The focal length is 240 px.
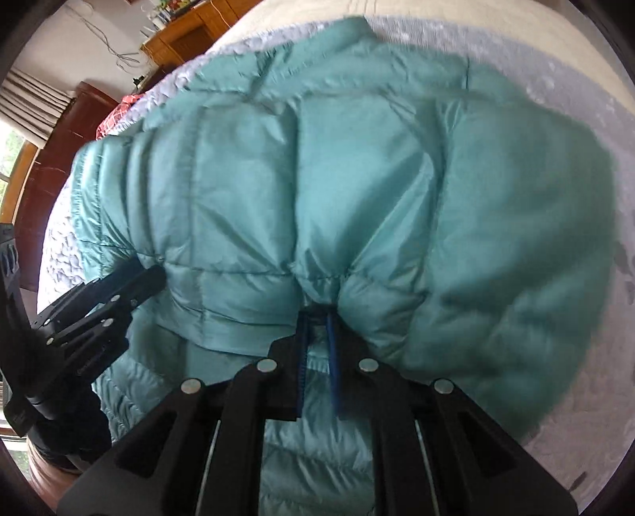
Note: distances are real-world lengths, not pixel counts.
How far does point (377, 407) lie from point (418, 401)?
0.053 feet

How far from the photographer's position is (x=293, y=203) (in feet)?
0.391

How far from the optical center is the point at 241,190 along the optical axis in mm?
121

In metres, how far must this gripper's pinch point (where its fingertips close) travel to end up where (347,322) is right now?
0.021

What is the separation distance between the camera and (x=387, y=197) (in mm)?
99

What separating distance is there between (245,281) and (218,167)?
0.219ft

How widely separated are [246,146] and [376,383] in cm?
12.4

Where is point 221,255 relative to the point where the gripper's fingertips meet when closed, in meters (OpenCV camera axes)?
(-0.056, -0.041, 0.004)

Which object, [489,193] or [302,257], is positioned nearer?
[489,193]

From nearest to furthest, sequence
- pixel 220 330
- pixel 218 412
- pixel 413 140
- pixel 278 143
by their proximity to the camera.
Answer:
pixel 218 412, pixel 413 140, pixel 278 143, pixel 220 330

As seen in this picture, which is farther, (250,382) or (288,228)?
(288,228)

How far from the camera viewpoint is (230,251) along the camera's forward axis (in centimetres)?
13.1

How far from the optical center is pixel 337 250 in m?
0.111

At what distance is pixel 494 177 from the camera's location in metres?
0.075

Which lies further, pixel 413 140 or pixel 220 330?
pixel 220 330

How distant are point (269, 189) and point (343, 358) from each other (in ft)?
0.280

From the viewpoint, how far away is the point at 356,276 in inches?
4.47

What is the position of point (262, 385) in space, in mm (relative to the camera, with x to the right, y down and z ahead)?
(-17, 39, 70)

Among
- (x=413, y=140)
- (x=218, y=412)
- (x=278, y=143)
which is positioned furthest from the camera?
(x=278, y=143)

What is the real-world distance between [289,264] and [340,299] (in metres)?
0.031

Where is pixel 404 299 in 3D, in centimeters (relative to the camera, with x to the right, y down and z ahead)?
(3.9, 1.6, 10.4)

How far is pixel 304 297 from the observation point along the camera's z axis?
0.427ft

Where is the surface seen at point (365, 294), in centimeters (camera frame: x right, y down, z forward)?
(2.2, 1.4, 11.0)

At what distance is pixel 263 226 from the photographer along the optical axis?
12.2 cm

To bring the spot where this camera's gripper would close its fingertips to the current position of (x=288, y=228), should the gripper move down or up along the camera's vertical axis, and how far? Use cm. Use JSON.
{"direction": "up", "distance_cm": 5.4}

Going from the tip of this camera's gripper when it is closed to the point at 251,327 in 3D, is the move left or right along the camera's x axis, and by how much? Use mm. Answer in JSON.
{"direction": "left", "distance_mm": 41}

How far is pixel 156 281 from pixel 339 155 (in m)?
0.150
